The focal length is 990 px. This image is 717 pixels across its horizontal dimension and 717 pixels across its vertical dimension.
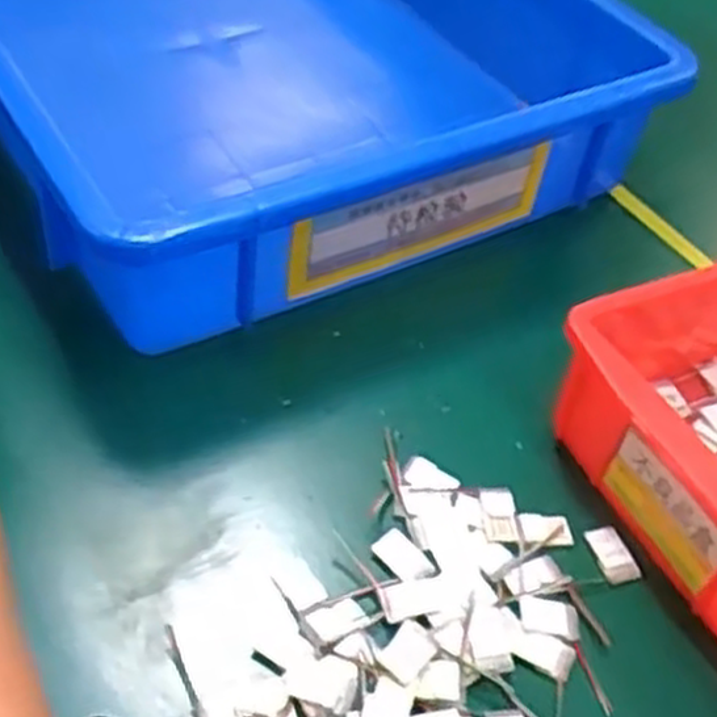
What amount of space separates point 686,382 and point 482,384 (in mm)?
82

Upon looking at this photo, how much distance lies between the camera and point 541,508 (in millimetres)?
360

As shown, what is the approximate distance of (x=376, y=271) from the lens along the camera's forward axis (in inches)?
16.68

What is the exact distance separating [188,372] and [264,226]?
0.075m

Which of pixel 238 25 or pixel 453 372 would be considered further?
pixel 238 25

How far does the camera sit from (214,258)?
13.63 inches

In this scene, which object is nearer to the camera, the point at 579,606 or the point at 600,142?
the point at 579,606

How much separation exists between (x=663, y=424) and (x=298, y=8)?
338mm

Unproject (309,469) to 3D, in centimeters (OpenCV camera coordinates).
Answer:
(-1.8, 4.0, 35.8)

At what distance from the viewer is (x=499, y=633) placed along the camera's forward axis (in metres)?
0.321

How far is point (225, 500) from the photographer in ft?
1.136

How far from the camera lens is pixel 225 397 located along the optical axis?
1.243ft

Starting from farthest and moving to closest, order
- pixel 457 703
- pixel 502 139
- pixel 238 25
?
pixel 238 25 > pixel 502 139 > pixel 457 703

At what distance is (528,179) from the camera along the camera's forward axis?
0.440m

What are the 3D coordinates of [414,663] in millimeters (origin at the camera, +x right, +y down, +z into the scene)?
(17, 93, 306)

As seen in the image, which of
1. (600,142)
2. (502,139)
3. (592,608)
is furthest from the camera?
(600,142)

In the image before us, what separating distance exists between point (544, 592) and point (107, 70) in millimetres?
360

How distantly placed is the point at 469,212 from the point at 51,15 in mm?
285

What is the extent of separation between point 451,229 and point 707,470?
167 millimetres

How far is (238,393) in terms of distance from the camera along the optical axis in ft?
1.249

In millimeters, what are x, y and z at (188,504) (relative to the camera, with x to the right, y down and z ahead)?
(-59, 51, 344)

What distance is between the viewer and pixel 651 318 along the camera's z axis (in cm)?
36.9

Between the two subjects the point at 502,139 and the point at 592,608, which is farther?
the point at 502,139
